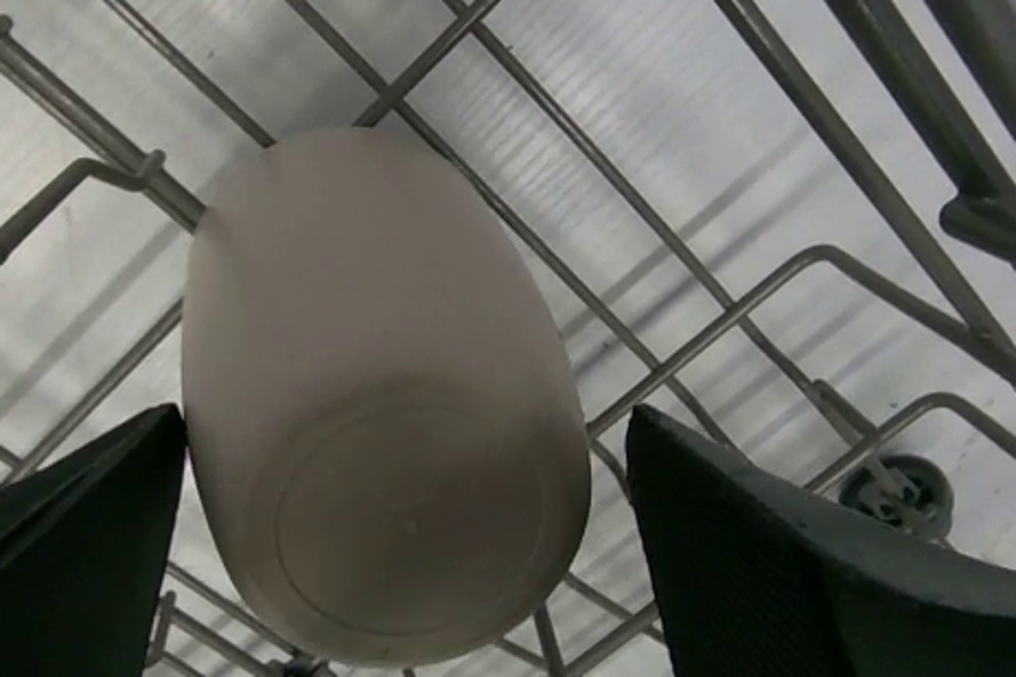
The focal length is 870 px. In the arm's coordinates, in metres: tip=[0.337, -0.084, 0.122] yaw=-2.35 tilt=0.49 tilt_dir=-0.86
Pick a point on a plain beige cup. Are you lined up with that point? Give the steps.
Plain beige cup: pixel (386, 421)
Where the gripper would land: (399, 408)
Gap right in the picture ≈ -0.003 m
Gap up in the picture ≈ 0.017 m
Picture right, in the arm's axes = (cos(yaw), sin(yaw)) = (cos(-2.35), sin(-2.35)) = (-0.703, -0.711)
Picture up, in the arm's axes = (-sin(yaw), cos(yaw)) = (0.711, -0.703)
Move = gap right × picture right + gap up × picture up = -0.003 × (-0.703, -0.711) + 0.017 × (0.711, -0.703) = (0.014, -0.010) m
Goal = tip + move = (0.337, -0.084) + (0.014, -0.010) = (0.351, -0.094) m
Distance to move = √(0.014² + (-0.010)²) = 0.017 m
Lined up (within 0.02 m)? 0.017 < 0.02, so yes
